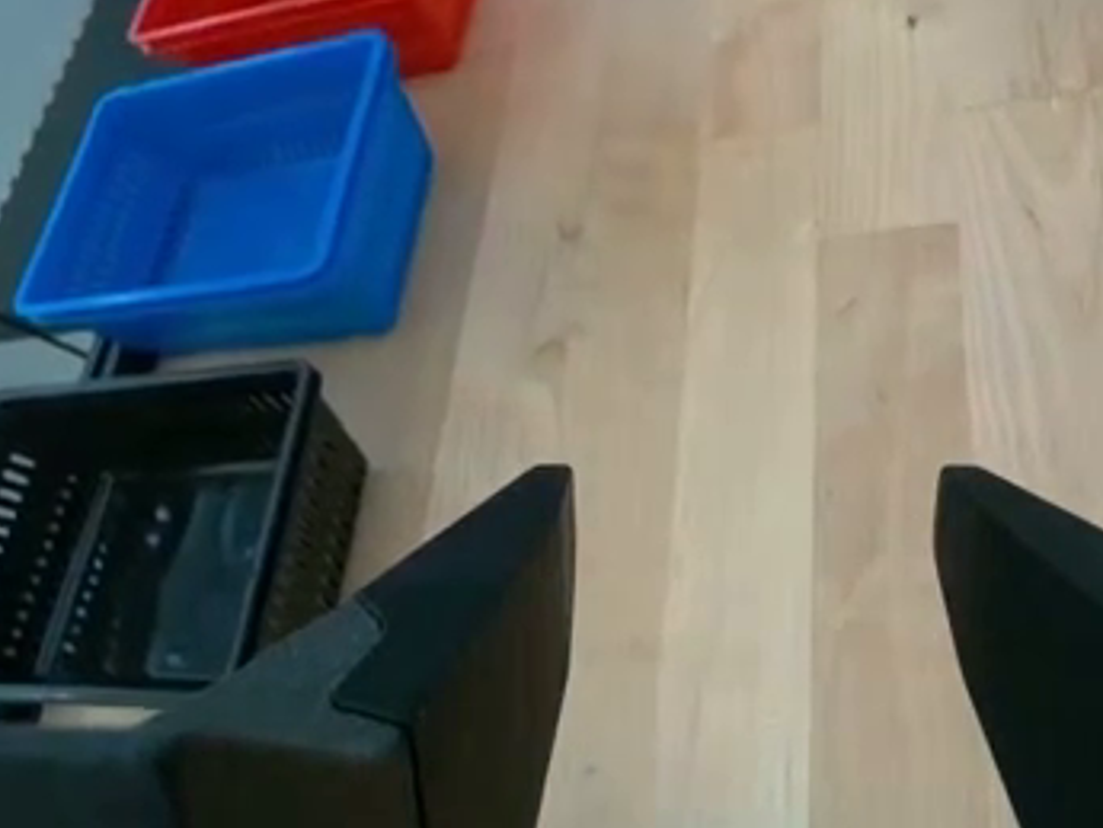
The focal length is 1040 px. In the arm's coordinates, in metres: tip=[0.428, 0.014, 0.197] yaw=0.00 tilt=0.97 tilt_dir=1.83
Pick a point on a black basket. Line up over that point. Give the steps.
Black basket: at (139, 545)
Spot straight below the gripper: (971, 812)
Gap right in the image ≈ -0.298 m
Gap up in the image ≈ 0.109 m
Image right, in the arm's axes = (cos(yaw), sin(yaw)) = (cos(0.00), sin(0.00)) = (1.000, 0.000)
Image up, in the arm's axes = (-sin(yaw), cos(yaw)) = (0.000, 1.000)
Move = gap right · image right + gap up · image up = -0.298 · (1.000, 0.000) + 0.109 · (0.000, 1.000) = (-0.298, 0.109) m
Target = tip + move = (0.428, 0.014) + (-0.298, 0.109) = (0.130, 0.123) m
Length of the move = √((-0.298)² + 0.109²) = 0.317 m
Lined up before the move (within 0.02 m)? 0.317 ≥ 0.02, so no
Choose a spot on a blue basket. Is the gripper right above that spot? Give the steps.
Blue basket: at (231, 225)
Spot straight below the gripper: (971, 812)
Gap right in the image ≈ -0.284 m
Gap up in the image ≈ 0.255 m
Image right, in the arm's axes = (cos(yaw), sin(yaw)) = (cos(0.00), sin(0.00)) = (1.000, 0.000)
Image up, in the arm's axes = (-sin(yaw), cos(yaw)) = (0.000, 1.000)
Move = gap right · image right + gap up · image up = -0.284 · (1.000, 0.000) + 0.255 · (0.000, 1.000) = (-0.284, 0.255) m
Target = tip + move = (0.428, 0.014) + (-0.284, 0.255) = (0.144, 0.269) m
Length of the move = √((-0.284)² + 0.255²) = 0.382 m
Lined up (within 0.02 m)? 0.382 ≥ 0.02, so no
